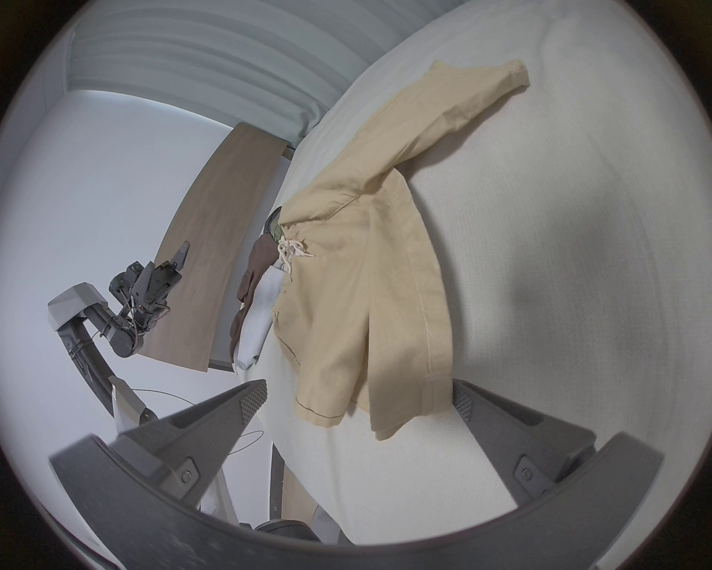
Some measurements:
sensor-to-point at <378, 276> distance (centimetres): 11.5
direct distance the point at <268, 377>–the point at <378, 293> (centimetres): 33.8
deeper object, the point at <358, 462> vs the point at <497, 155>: point at <358, 462>
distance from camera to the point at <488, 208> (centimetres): 11.1
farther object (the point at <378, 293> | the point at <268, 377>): point at <268, 377>
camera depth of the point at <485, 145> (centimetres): 11.7
